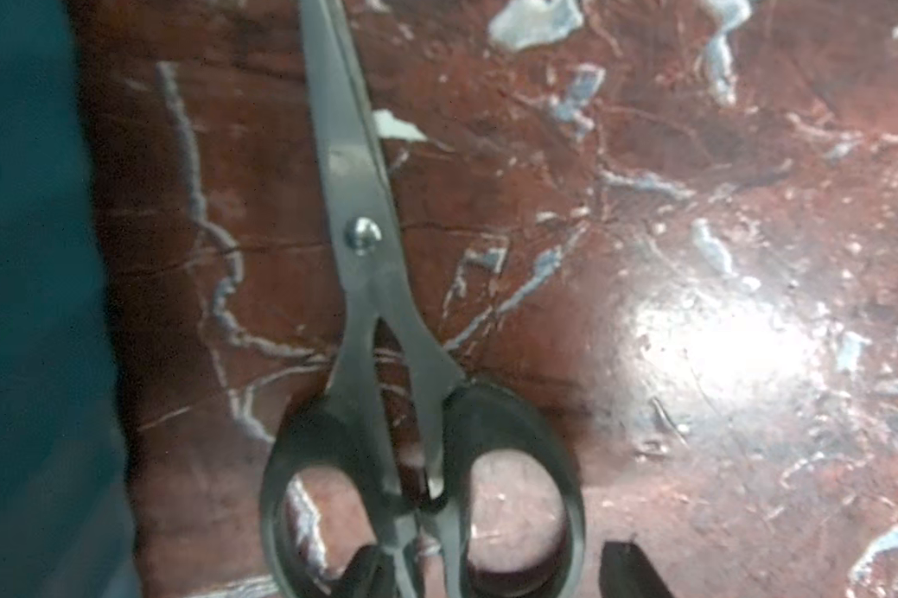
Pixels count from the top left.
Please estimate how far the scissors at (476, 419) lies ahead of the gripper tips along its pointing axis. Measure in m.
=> Around 0.013m forward.
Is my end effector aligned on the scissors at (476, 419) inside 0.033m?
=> yes
